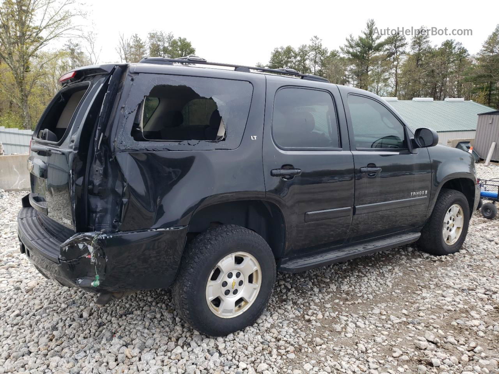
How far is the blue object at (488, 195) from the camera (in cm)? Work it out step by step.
Opposite edges: (480, 194), (498, 196)
Actual span: about 34.4 cm
Span in pixels = sqrt((498 - 480)^2 + (196 - 194)^2) = 18 px
Focal length: about 370 px
Depth = focal length * actual span / span in pixels = 370 * 34.4 / 18 = 707.1 cm
